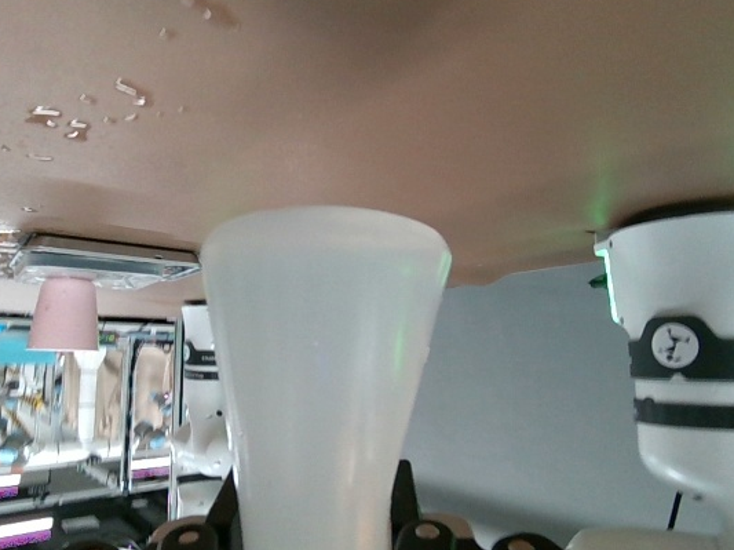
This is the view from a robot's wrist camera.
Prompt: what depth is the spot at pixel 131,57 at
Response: about 23.6 centimeters

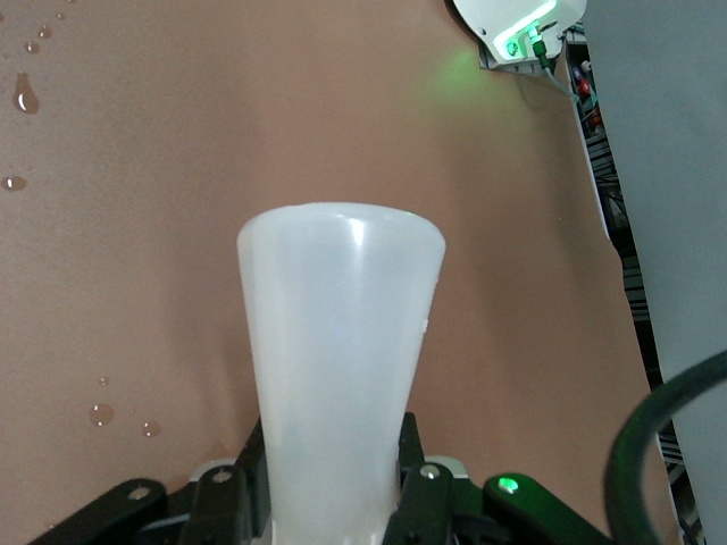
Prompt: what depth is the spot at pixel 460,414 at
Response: about 43.9 centimeters

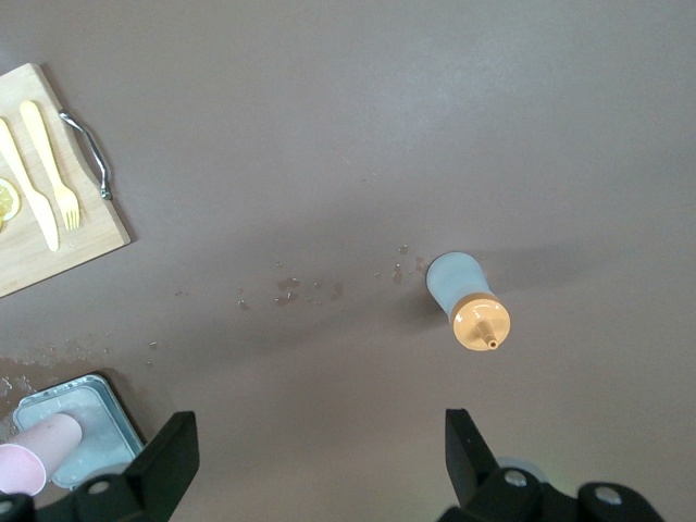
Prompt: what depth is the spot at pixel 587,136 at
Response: about 49.5 centimeters

